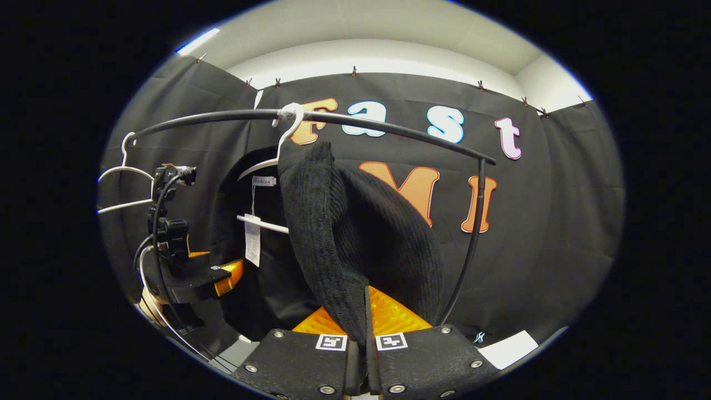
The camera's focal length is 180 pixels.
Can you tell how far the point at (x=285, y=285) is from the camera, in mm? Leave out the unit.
236

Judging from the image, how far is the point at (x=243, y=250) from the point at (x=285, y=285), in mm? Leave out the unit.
108

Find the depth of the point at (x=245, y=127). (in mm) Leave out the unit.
939

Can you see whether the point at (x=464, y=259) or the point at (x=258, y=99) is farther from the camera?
point at (x=258, y=99)

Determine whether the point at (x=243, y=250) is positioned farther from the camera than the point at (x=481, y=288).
no

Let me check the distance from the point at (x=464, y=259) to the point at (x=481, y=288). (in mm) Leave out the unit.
286

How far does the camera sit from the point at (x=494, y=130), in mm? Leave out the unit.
679

